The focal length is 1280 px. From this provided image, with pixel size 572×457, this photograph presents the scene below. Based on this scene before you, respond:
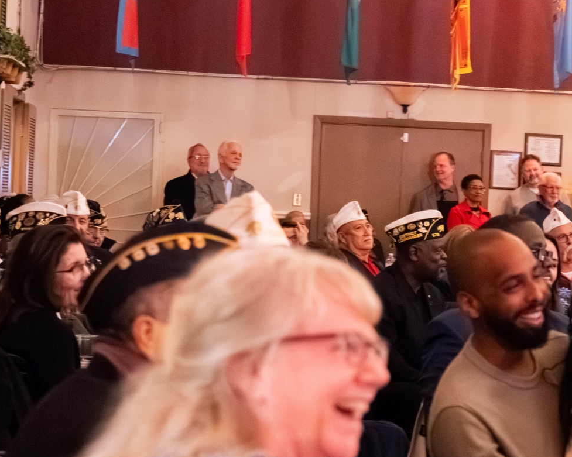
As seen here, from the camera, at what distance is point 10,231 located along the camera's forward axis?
314 inches

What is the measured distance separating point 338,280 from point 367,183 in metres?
11.8

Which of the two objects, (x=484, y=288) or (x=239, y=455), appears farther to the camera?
(x=484, y=288)

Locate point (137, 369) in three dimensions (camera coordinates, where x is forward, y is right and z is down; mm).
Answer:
(1979, -225, 215)

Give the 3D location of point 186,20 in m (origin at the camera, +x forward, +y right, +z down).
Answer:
(12.98, -0.98, -2.07)

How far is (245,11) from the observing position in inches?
484

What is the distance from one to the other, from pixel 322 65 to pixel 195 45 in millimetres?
1284

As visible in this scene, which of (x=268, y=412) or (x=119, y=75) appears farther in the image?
(x=119, y=75)

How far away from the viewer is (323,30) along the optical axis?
42.7ft

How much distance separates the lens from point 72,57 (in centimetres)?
1306

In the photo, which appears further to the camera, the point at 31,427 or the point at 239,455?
the point at 31,427

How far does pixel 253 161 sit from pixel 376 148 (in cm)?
125

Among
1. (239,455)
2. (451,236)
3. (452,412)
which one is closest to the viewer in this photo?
(239,455)

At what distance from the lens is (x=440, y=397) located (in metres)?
3.10

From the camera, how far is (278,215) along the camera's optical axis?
38.7 ft

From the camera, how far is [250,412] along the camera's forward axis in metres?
1.35

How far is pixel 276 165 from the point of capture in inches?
517

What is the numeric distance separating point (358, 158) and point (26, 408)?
9819mm

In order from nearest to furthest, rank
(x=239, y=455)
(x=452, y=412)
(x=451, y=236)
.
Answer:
(x=239, y=455) < (x=452, y=412) < (x=451, y=236)

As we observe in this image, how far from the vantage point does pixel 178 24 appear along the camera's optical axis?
12990 millimetres

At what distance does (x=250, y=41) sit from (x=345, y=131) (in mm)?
1347

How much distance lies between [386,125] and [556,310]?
7.73 m

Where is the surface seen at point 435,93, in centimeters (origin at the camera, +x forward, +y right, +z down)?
(1310, 153, -138)
